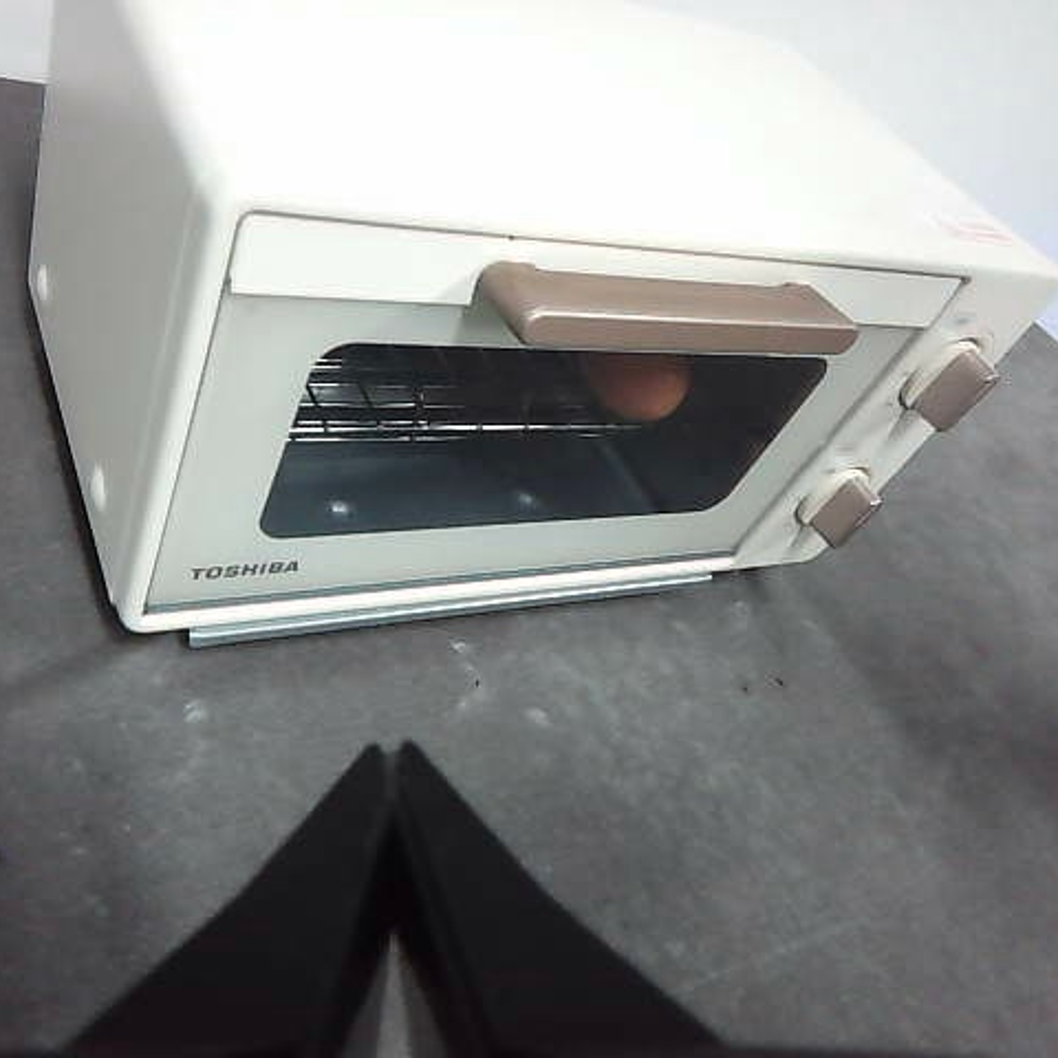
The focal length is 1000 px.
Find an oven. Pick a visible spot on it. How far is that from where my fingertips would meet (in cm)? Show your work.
Where the fingertips would meet: at (401, 770), depth ~ 12.3 cm
Oven: at (534, 331), depth ~ 27.5 cm
Ahead = object depth - fingertip depth = 27.5 - 12.3 = 15.2 cm
Right of the fingertips ~ 3.8 cm
Down from the fingertips ~ -8.4 cm
Distance = sqrt(ahead**2 + right**2 + down**2) = sqrt(15.2**2 + 3.8**2 + (-8.4)**2) = 17.8 cm
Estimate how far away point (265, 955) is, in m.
0.077
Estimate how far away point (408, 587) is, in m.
0.408
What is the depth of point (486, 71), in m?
0.349
